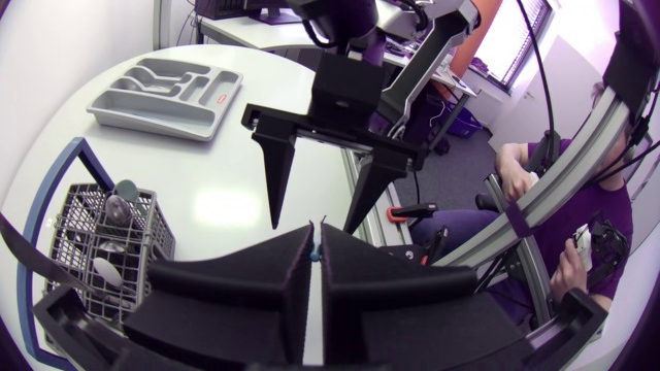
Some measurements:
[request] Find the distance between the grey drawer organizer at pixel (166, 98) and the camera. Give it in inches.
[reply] 16.8
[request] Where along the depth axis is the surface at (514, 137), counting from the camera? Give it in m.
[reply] 2.516
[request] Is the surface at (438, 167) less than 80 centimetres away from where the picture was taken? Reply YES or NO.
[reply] NO.
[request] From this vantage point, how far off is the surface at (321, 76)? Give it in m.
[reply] 0.132
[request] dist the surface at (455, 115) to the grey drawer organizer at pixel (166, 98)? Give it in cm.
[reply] 197.9
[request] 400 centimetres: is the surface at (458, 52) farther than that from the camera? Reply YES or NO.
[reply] NO.
